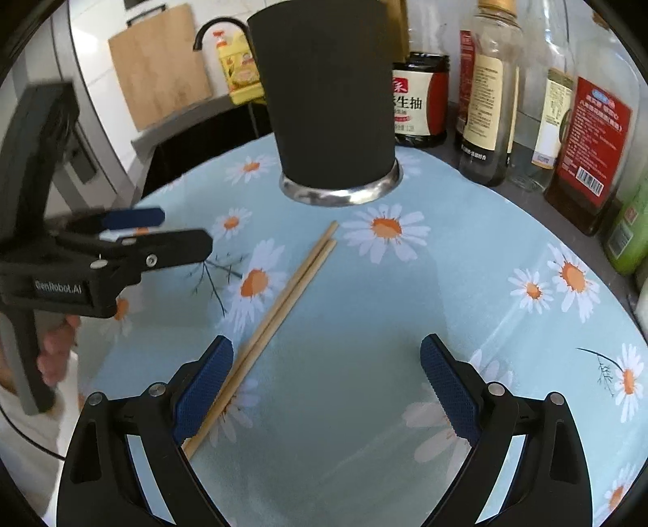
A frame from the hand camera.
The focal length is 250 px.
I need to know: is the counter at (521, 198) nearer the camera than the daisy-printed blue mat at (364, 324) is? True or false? false
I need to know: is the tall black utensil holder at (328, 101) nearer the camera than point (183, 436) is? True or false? false
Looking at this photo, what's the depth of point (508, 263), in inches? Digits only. 5.4
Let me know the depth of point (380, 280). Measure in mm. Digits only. 146
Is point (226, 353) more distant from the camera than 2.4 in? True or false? true
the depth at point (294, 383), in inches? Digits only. 4.5
